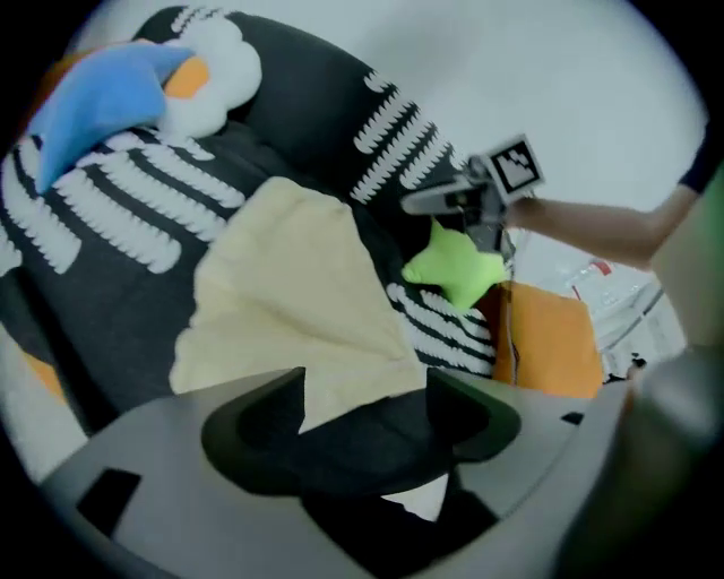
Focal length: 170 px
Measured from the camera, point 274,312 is 6.8 in away.
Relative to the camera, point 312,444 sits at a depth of 5.4 in.
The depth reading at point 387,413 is 8.0 in.
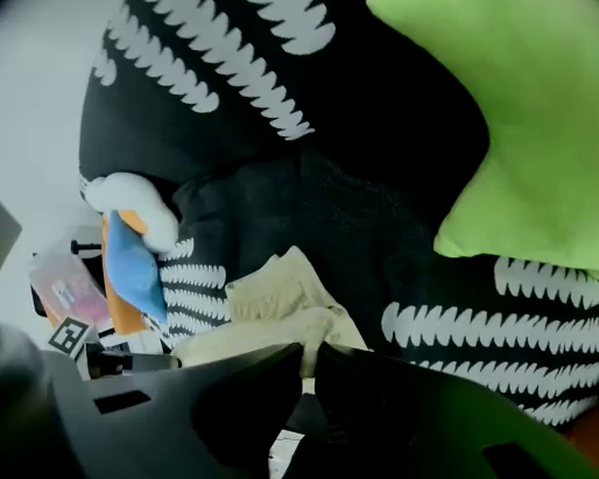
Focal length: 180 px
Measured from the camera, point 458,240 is 4.8 in away.
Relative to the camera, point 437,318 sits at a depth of 5.4 in.
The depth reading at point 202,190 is 13.7 in.
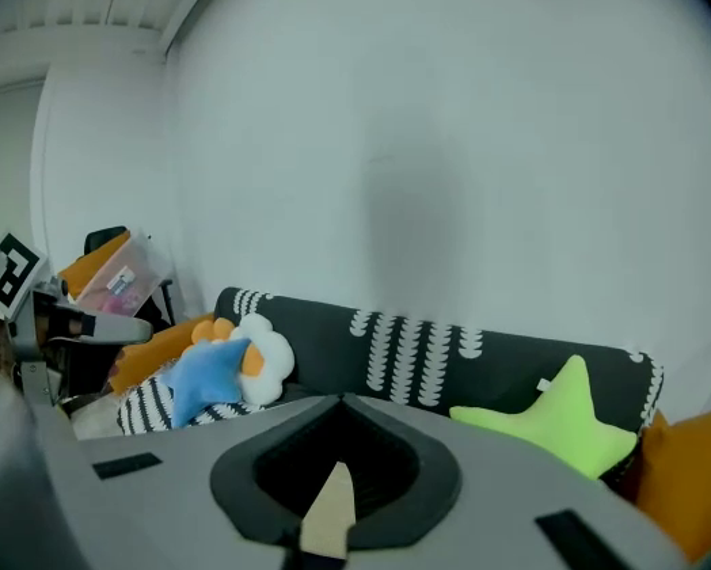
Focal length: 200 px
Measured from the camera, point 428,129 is 14.3 in away.
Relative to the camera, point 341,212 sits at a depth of 20.3 in.
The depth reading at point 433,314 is 18.2 in.
